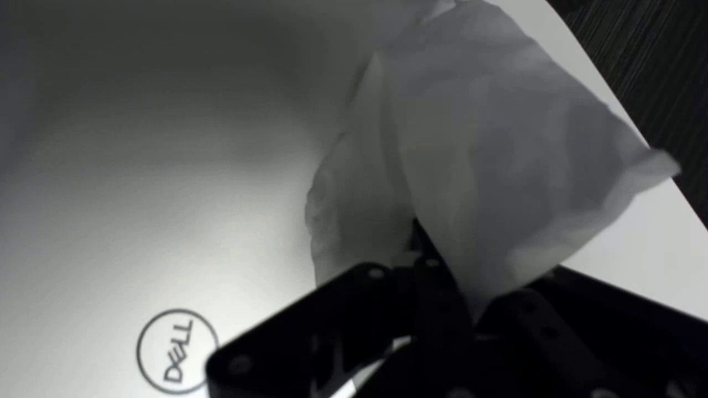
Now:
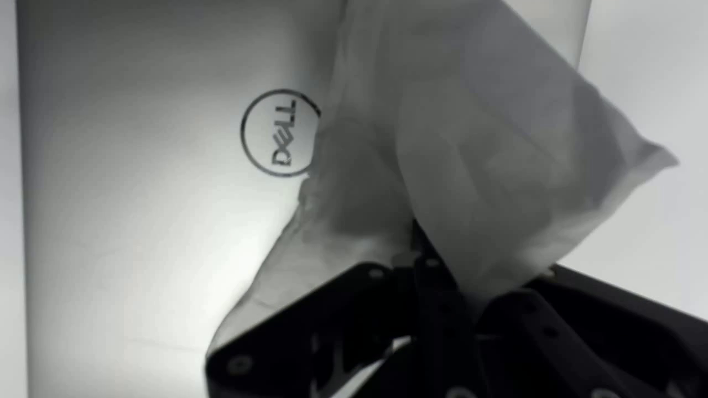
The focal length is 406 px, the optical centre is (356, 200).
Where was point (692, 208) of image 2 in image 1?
out of view
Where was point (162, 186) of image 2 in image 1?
[60, 377]
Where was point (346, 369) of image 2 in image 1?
on the gripper
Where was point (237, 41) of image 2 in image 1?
[154, 248]
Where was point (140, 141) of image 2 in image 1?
[47, 332]
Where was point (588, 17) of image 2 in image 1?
hidden
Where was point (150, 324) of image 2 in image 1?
out of view
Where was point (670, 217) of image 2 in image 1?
out of view
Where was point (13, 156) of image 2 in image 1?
out of view
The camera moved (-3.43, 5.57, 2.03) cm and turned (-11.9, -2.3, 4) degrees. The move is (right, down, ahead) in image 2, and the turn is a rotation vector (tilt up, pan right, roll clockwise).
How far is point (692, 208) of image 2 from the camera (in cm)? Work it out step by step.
In image 1: out of view, so can't triangulate
Estimated depth ≈ 18.3 cm
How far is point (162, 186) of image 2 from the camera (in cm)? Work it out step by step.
In image 1: (60, 377)
Lens distortion: small
Corrected for the turn = (60, 377) rotated by (11.9, 2.3, -4) degrees = (112, 298)
Shift in y = 298 - 186 = 112 px
Pixels from centre = 298 - 200 = 98 px
Depth = (focal length · move down - pixels from centre · move ahead) / shift = (406 · 5.57 - 98 · 2.03) / 112 = (2261.42 - 198.94) / 112 = 2062.48 / 112 = 18.4 cm
